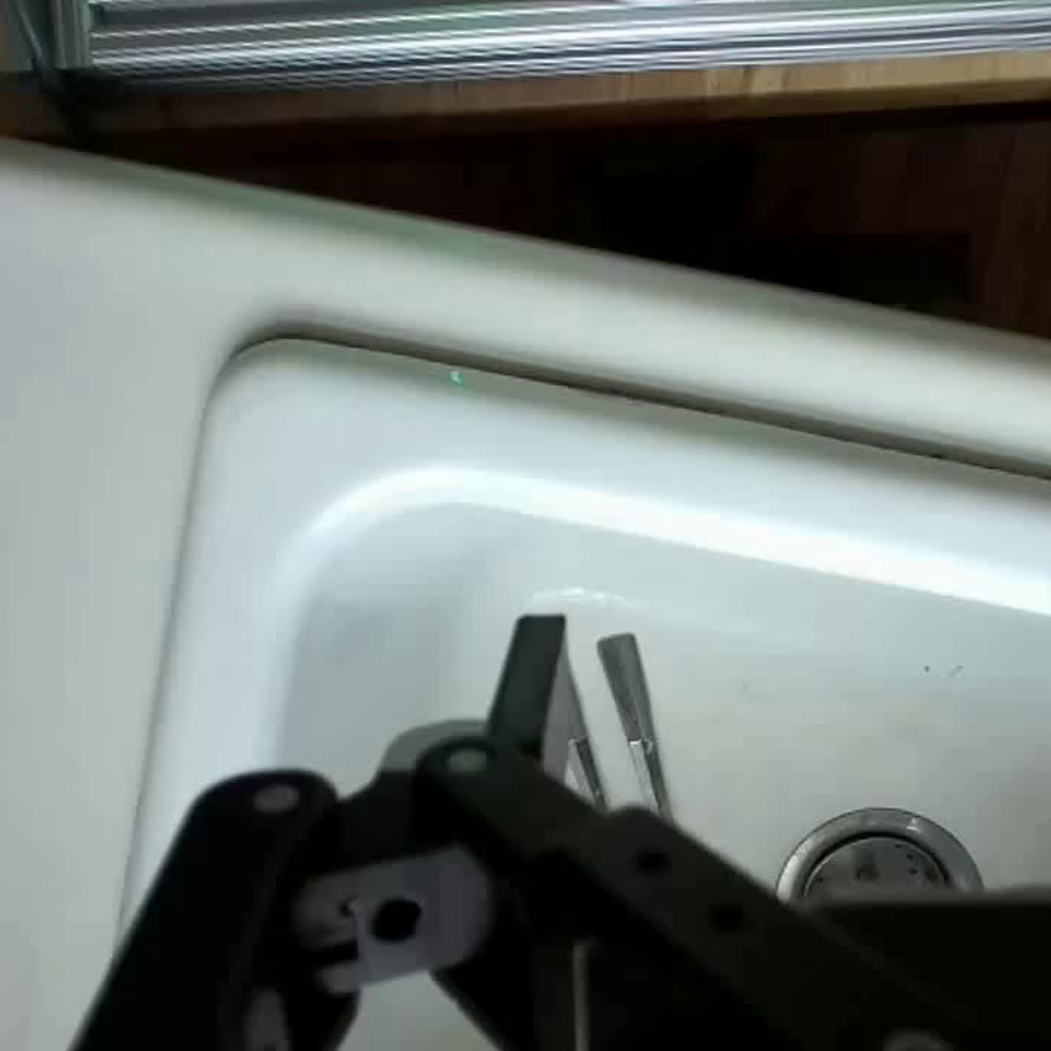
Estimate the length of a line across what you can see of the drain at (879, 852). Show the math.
Real size ≈ 9.5 cm
Opposite edges: (786, 859), (964, 846)
Size in pixels = sqrt((964 - 786)^2 + (859 - 846)^2) = 178 px
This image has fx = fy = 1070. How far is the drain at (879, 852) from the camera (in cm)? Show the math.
Depth = focal length * real size / size in pixels = 1070 * 9.5 / 178 = 57.1 cm
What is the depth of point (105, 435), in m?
0.377
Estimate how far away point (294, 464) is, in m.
0.364
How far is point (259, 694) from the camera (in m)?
0.379
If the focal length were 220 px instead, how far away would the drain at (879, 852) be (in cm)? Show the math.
Depth = focal length * real size / size in pixels = 220 * 9.5 / 178 = 11.7 cm
